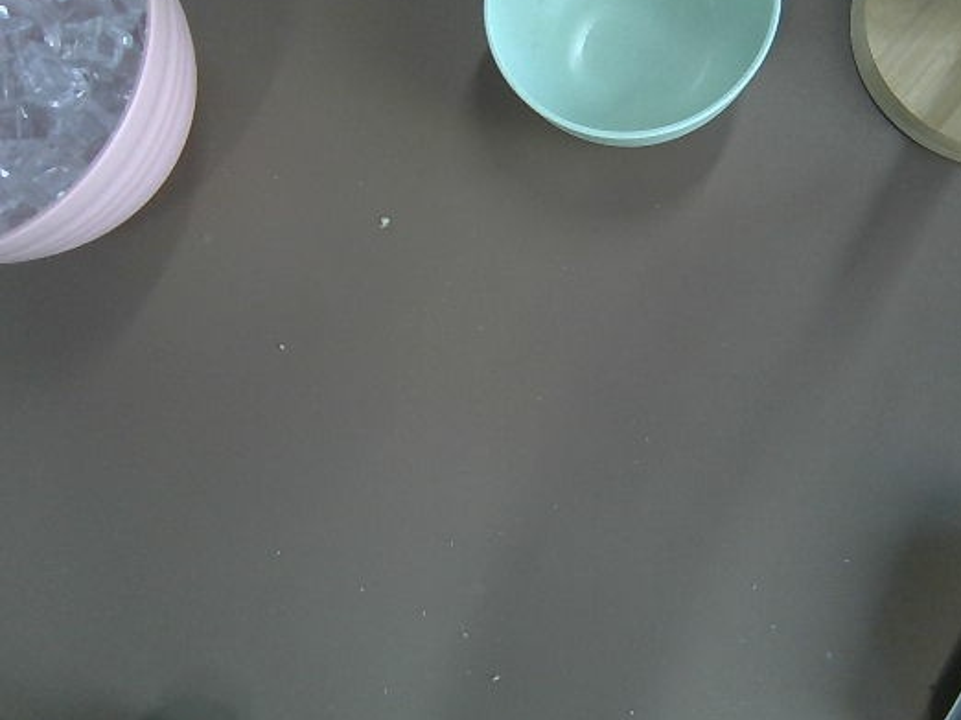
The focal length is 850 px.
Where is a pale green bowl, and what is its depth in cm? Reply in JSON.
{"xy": [632, 8], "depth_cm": 43.5}
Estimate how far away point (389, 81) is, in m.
0.454
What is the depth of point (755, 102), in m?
0.430
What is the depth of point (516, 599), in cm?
40.3
